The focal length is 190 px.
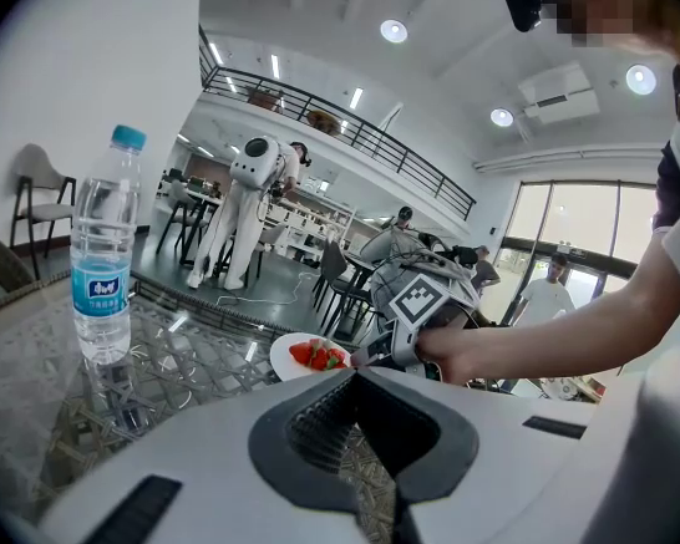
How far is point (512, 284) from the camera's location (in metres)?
3.107

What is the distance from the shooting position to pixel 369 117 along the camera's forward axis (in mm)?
5022

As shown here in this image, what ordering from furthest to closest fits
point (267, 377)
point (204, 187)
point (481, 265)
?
point (204, 187) > point (481, 265) > point (267, 377)

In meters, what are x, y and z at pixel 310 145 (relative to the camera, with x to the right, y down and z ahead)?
(-0.602, -2.518, 3.333)

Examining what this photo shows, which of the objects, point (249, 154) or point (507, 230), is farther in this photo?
point (507, 230)

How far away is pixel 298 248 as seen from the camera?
13.423 feet

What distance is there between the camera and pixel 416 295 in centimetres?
23.4

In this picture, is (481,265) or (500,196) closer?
(481,265)

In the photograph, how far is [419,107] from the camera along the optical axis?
11.824 feet

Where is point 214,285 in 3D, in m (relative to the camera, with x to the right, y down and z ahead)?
(-1.174, 0.122, 1.599)

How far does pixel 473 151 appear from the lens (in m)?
3.961

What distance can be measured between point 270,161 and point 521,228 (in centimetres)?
502.2

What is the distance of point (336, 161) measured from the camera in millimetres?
3522

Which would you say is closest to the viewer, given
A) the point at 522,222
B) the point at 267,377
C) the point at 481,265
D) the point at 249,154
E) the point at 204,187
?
the point at 267,377

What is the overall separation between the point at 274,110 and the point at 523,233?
239.23 inches

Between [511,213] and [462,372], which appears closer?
[462,372]

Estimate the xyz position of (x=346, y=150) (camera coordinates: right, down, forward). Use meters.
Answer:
(0.112, -2.451, 3.408)

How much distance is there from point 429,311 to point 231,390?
252mm

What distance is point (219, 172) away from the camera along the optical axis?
645.5 cm

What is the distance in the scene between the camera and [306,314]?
6.077 feet

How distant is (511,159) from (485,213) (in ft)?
4.975

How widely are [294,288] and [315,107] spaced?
396.4 cm

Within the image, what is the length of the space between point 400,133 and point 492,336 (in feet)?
17.973
